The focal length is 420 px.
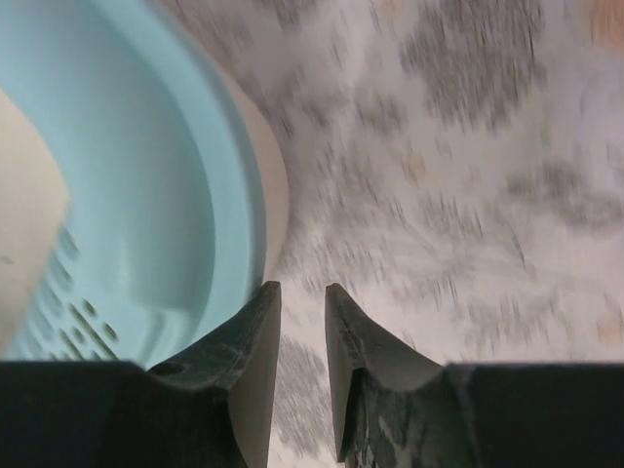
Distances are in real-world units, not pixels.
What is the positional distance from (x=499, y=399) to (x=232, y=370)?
5.1 centimetres

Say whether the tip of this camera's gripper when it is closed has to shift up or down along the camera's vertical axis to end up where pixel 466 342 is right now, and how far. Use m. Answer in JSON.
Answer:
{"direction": "down", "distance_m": 0.032}

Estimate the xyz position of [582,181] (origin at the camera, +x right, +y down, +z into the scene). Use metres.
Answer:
(0.110, -0.021, 0.172)

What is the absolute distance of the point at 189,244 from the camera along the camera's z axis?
0.16 meters

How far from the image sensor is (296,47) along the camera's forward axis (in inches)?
8.02

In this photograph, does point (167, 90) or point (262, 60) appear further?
point (262, 60)

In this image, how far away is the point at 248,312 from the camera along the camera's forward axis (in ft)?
0.36

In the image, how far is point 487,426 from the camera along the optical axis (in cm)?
3.1

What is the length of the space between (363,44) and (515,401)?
0.19m

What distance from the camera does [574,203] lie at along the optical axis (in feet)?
0.57

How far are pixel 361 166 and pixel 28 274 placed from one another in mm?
273

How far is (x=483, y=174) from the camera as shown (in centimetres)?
18.5

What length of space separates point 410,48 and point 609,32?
0.242ft

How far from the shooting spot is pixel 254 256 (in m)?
0.16

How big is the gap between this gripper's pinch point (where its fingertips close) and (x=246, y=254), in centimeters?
2.7

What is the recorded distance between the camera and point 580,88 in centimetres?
16.6

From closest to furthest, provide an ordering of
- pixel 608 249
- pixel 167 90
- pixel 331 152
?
pixel 167 90
pixel 608 249
pixel 331 152

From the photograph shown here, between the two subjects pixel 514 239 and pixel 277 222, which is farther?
pixel 277 222

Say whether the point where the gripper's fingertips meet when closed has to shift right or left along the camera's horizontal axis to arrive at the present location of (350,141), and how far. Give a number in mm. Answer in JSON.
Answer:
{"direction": "right", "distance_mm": 22}

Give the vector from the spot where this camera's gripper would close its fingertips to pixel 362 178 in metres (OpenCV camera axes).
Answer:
(0.028, -0.047, 0.057)

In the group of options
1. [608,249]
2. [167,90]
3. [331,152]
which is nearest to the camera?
[167,90]

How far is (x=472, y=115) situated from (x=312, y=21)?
86 mm

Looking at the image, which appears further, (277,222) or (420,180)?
(277,222)

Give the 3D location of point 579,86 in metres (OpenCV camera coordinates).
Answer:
(0.105, -0.058, 0.166)

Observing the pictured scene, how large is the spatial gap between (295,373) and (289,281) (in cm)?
5.6

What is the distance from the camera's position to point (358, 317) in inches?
4.16

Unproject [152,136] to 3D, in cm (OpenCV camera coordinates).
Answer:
(-5.7, -3.5, 15.0)
